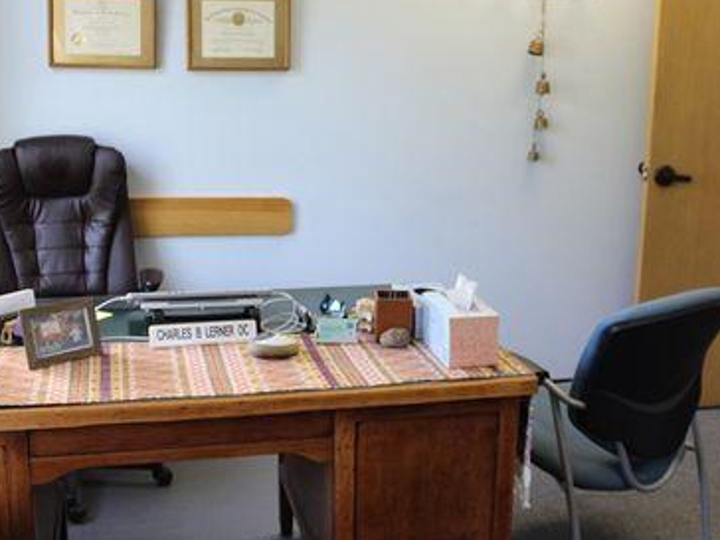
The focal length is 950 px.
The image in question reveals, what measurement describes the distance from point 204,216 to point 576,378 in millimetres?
1747

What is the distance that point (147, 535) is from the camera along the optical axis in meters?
2.91

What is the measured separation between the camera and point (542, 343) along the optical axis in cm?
407

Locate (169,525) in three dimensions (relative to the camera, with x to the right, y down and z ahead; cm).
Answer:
(-59, 78, 297)

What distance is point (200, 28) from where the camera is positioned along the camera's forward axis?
350 centimetres

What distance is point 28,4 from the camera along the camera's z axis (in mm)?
3396

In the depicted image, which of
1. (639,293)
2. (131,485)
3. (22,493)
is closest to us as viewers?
(22,493)

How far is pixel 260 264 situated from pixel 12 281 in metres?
0.91

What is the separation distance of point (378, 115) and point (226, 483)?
4.92 feet

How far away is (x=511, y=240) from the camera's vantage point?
3.94m

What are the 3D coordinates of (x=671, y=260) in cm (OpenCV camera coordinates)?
(126, -4, 383)

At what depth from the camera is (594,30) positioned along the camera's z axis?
381 centimetres

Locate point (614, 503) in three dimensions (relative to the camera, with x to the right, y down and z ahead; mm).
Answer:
(838, 769, 3136)

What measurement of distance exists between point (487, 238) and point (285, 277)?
85 centimetres

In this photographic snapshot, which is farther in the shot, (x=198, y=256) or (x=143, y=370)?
(x=198, y=256)

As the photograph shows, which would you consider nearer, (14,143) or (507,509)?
(507,509)

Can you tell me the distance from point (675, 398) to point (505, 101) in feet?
5.61

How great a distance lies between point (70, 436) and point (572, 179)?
8.42 ft

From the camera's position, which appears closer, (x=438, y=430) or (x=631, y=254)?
(x=438, y=430)

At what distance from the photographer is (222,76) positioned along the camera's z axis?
357 cm

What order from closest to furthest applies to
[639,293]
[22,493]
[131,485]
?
1. [22,493]
2. [131,485]
3. [639,293]

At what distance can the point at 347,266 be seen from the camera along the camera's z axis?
3823 mm

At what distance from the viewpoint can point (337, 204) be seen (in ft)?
12.3
